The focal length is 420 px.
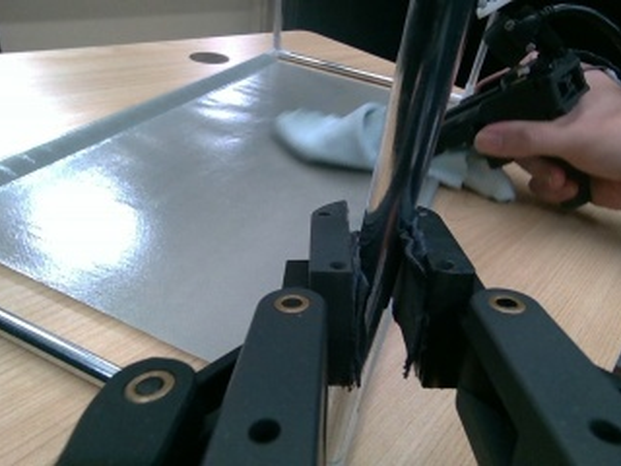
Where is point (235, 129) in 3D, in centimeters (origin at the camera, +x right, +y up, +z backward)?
(-6.6, 9.3, -38.0)

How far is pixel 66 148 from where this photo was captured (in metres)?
0.32

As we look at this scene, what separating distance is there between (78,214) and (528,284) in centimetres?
27.8

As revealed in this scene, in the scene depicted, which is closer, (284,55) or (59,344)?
(59,344)

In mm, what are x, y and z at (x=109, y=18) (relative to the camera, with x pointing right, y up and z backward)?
(-699, 749, -1495)

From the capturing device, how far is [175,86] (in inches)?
17.52

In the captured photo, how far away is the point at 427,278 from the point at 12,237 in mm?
244

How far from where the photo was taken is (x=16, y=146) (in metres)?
0.32

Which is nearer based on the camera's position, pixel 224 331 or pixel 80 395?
pixel 80 395

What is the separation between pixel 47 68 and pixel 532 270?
49.2 cm

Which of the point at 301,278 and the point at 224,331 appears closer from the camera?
the point at 301,278

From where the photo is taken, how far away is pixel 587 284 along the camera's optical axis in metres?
0.26

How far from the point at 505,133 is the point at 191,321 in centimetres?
23.0

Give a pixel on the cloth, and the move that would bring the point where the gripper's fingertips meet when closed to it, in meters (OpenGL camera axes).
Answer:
[336,136], offset (0.006, 0.078, -0.224)

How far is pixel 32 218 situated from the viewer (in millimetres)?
253

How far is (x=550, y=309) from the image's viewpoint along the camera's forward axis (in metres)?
0.24

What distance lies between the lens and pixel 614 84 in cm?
27.5

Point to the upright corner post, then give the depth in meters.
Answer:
(404, 146), 0.082 meters

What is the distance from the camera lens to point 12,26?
1.34 metres
